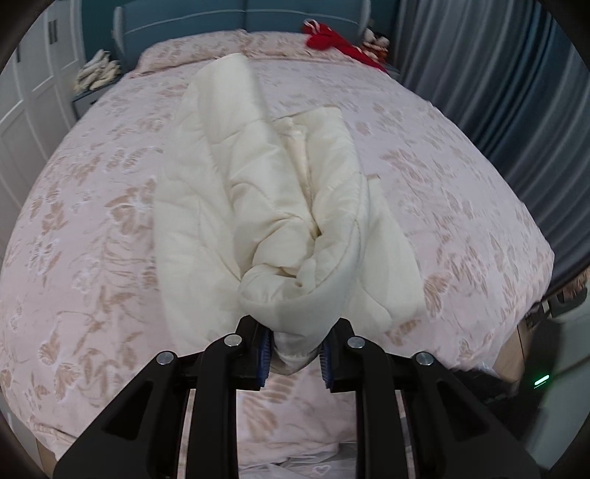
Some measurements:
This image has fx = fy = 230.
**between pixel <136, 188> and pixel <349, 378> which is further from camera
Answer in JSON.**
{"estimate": "pixel <136, 188>"}

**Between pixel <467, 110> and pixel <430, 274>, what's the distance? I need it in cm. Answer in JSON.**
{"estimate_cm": 149.0}

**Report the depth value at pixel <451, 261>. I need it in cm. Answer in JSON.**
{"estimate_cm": 34.4}

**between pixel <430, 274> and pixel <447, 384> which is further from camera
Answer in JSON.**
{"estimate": "pixel <430, 274>"}

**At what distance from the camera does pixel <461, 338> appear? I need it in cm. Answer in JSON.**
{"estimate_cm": 26.5}

